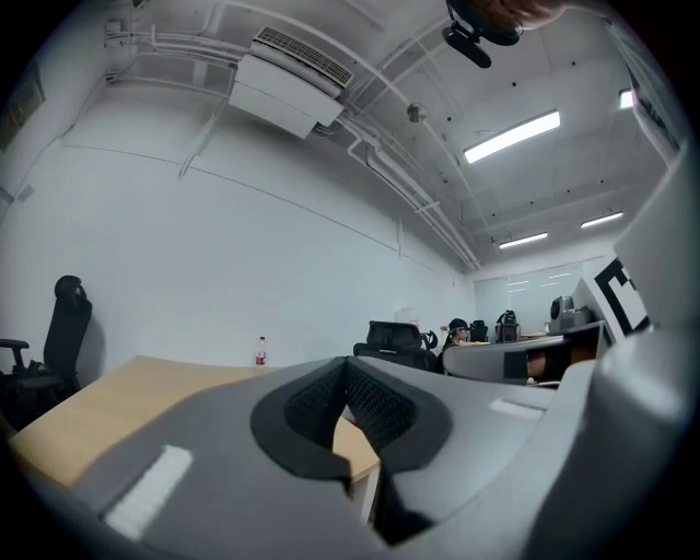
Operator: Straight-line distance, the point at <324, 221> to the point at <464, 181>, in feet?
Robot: 6.9 feet
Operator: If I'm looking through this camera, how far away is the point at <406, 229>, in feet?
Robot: 8.7 feet
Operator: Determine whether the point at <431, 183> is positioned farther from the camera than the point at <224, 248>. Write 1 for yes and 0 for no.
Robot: 1
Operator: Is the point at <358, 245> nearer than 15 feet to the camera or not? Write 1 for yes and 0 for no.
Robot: 1
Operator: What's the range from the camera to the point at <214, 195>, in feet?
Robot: 3.2 feet
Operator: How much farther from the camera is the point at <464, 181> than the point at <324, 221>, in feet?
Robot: 0.9 feet
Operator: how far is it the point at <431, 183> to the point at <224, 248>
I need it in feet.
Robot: 9.6 feet
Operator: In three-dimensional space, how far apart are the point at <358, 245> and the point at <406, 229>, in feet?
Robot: 4.2 feet
